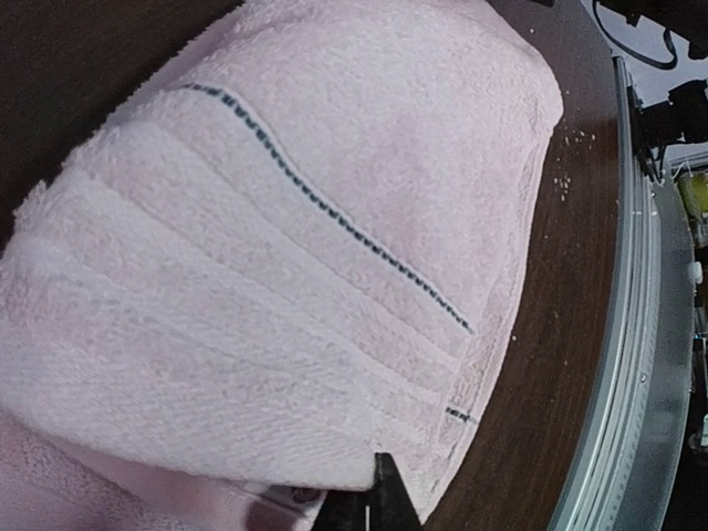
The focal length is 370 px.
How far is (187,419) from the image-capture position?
0.07 metres

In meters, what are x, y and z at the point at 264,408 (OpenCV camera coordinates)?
(-0.024, 0.032, 0.085)

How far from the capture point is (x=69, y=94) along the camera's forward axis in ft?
0.26

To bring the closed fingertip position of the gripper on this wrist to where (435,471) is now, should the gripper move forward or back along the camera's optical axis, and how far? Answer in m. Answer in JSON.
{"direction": "forward", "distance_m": 0.035}

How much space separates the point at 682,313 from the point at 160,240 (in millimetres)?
727

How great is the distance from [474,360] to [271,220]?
97 millimetres

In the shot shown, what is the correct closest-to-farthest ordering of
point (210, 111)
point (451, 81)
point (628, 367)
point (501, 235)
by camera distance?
1. point (210, 111)
2. point (451, 81)
3. point (501, 235)
4. point (628, 367)

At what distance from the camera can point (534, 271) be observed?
0.19m

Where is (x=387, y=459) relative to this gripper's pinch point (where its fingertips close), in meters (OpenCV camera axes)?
(0.005, -0.007, -0.007)

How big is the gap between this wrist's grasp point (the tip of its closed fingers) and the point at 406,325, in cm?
5.0

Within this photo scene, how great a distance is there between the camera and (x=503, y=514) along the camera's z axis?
0.534 ft

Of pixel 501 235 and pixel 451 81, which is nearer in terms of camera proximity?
pixel 451 81

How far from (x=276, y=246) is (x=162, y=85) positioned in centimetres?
6.1

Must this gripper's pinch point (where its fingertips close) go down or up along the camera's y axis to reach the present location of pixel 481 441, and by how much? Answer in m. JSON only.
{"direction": "down", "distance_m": 0.024}

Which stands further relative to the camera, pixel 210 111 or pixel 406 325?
pixel 406 325

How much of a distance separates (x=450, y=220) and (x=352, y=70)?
0.220 feet

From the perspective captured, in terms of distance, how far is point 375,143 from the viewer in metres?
0.12

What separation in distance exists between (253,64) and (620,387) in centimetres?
35.0

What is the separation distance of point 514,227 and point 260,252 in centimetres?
12.7

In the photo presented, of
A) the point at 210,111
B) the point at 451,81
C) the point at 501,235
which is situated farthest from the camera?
the point at 501,235

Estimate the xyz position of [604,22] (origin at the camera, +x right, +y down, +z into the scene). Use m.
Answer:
(0.442, -0.466, 0.475)

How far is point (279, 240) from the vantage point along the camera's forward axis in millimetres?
99

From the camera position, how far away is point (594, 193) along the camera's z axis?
27.0cm

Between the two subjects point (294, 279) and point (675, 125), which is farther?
point (675, 125)

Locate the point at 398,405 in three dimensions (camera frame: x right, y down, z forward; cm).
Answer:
(1.1, 4.2, 11.8)

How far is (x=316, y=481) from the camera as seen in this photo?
8.2cm

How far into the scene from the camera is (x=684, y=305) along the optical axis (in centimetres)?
50.6
